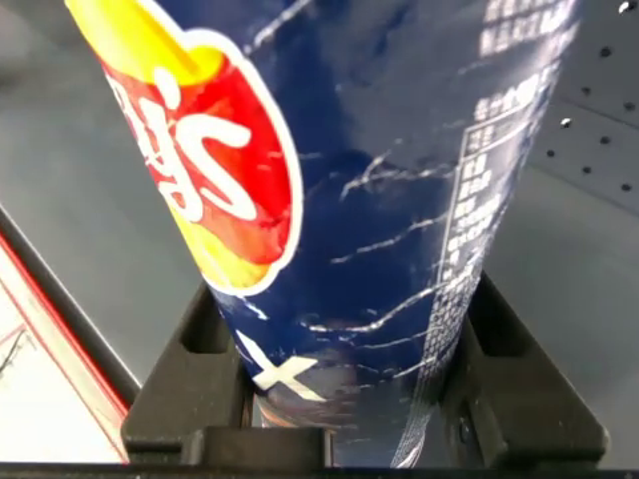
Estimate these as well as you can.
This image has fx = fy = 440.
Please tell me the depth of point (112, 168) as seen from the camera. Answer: Approx. 12.7 in.
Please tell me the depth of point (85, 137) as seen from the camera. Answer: Approx. 13.7 in.
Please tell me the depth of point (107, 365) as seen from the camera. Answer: Approx. 8.8 in.
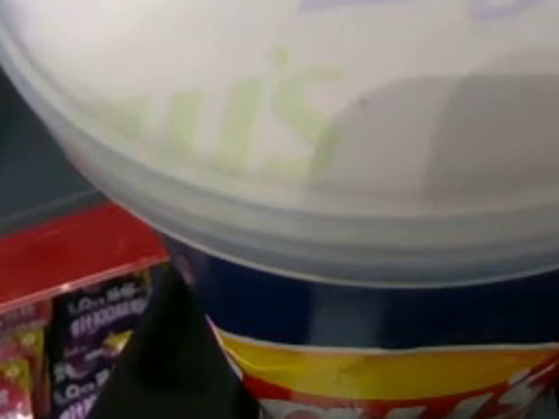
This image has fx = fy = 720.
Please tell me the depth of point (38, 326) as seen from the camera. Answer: Approx. 33.1 in.
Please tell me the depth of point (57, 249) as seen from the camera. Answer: Approx. 14.8 in.
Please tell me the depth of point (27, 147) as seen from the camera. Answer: Approx. 16.1 in.
